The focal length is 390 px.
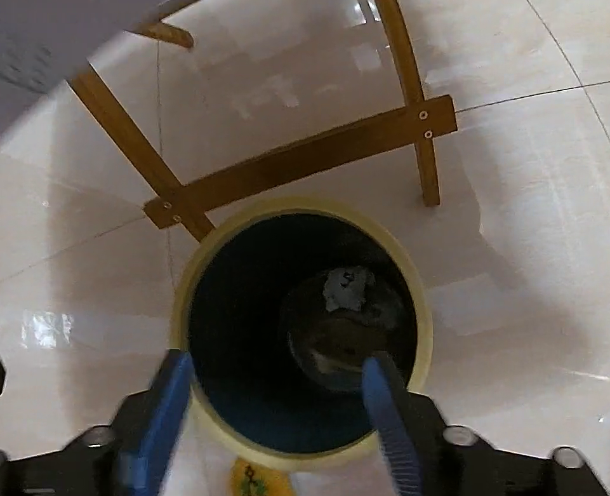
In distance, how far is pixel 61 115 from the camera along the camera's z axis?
2.815 ft

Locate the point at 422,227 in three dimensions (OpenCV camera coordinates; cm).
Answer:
(16.8, -3.0, 54.4)

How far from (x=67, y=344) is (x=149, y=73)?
24.76 inches

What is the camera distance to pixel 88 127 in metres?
0.806

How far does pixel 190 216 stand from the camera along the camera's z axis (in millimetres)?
511

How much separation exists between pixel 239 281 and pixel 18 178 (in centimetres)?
88.8

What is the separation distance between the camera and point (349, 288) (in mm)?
531

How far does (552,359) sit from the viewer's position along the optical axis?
18.01 inches

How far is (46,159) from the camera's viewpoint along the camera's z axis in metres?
0.845

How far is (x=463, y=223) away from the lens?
1.732ft

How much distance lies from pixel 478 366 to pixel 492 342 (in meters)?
0.038

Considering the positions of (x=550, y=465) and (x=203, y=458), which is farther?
(x=203, y=458)

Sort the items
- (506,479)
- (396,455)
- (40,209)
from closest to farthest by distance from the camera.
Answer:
(506,479) → (396,455) → (40,209)

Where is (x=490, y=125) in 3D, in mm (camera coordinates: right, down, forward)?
(288, -190, 536)

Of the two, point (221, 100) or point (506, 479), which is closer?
point (506, 479)

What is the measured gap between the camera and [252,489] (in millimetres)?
513

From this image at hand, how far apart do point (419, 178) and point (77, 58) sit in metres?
0.523
